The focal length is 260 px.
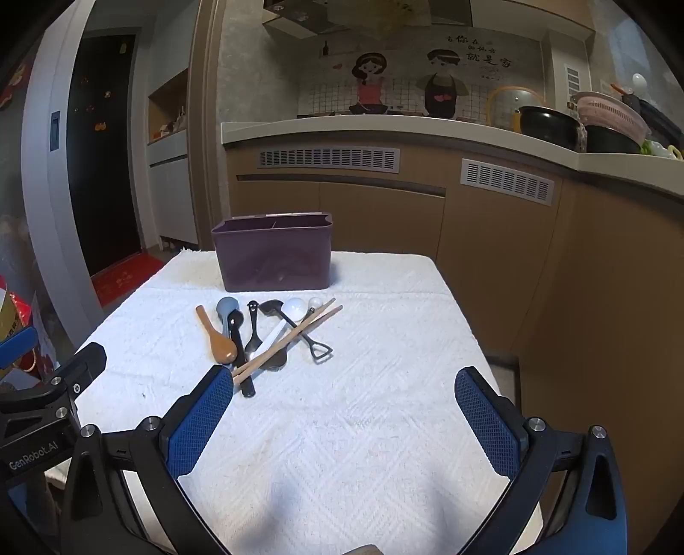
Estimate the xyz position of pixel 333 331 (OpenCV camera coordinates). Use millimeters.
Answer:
(-13, 54, 335)

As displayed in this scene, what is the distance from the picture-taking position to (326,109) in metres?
1.27

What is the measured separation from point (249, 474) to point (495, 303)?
0.87 meters

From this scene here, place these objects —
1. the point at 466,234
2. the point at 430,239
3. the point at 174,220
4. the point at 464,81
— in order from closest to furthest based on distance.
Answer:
1. the point at 466,234
2. the point at 430,239
3. the point at 464,81
4. the point at 174,220

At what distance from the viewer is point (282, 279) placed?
1.344 feet

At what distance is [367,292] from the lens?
419 millimetres

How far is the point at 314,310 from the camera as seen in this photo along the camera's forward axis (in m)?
0.36

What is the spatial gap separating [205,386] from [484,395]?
0.10m

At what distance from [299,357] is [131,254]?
2494mm

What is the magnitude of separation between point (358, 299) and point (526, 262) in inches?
24.94

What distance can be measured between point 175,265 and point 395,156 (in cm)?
68.9

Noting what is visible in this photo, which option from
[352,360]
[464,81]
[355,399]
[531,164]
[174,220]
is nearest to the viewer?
[355,399]

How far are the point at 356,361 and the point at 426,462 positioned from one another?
0.14 m

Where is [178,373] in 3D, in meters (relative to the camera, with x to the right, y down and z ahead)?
(-0.192, 0.098, 0.254)

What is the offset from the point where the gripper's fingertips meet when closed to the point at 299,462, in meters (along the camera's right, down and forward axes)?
(-0.037, 0.107, 0.053)

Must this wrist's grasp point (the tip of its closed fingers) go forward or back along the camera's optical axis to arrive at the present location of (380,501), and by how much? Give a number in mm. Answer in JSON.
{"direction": "forward", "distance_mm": 23}

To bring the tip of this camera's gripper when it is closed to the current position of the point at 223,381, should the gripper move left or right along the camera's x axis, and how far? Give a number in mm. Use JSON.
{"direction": "left", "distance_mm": 50}

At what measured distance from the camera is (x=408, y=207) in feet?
2.61

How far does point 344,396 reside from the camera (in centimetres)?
24.8

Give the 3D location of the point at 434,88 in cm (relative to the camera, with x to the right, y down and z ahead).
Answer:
(45.7, -100.9, 97.1)

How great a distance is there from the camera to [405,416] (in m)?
0.23

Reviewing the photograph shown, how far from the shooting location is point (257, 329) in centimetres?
33.4

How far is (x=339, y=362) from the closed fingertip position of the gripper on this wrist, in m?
0.17

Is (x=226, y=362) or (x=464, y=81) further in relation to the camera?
(x=464, y=81)

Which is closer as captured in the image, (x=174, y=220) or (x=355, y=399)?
(x=355, y=399)

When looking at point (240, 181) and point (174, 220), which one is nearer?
point (240, 181)

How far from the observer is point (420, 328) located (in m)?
0.34
